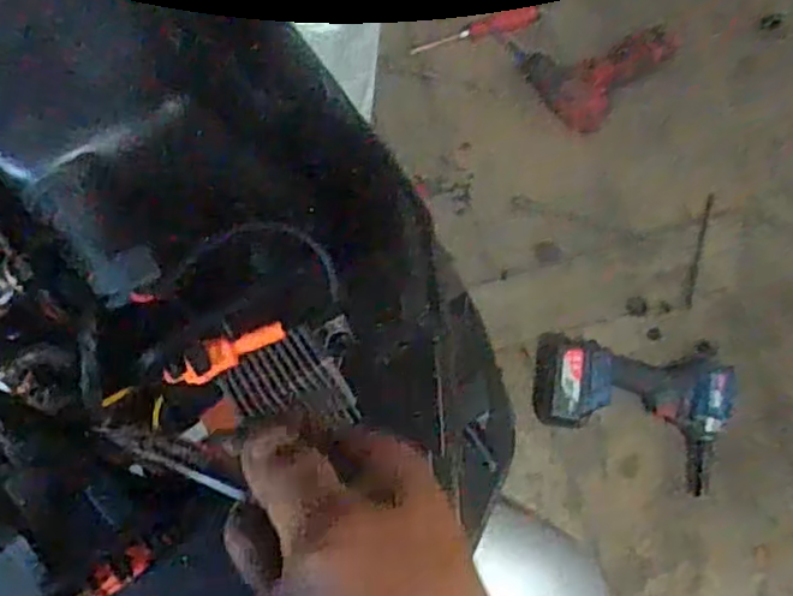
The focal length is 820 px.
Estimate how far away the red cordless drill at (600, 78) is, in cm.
122.1
